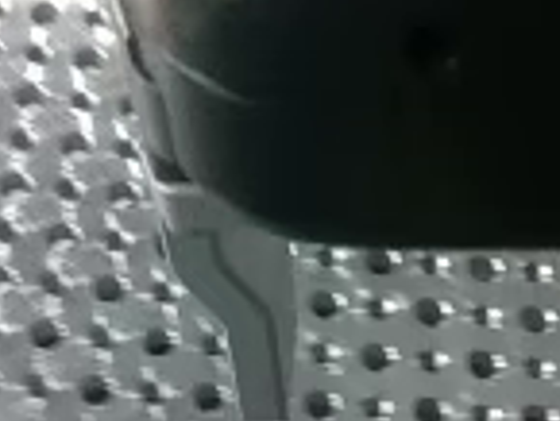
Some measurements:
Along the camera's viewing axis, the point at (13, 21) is 35.6 centimeters out.
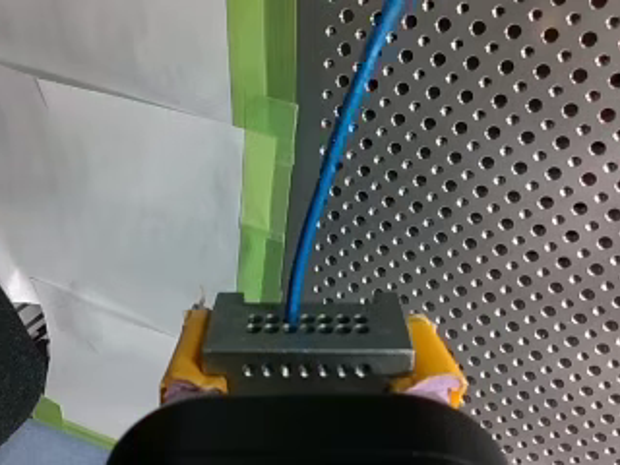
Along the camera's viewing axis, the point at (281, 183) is 44.3 centimeters out.
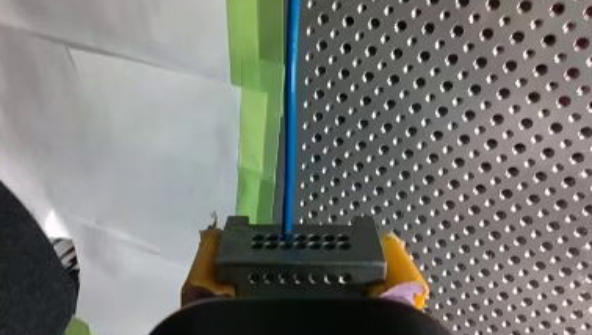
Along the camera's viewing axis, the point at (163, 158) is 50.5 centimeters out.
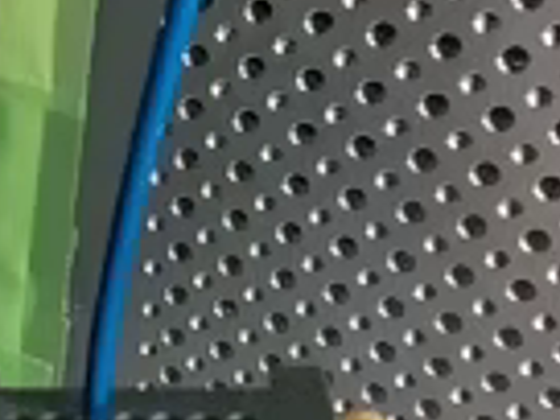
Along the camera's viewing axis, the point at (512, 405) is 45.9 centimeters out.
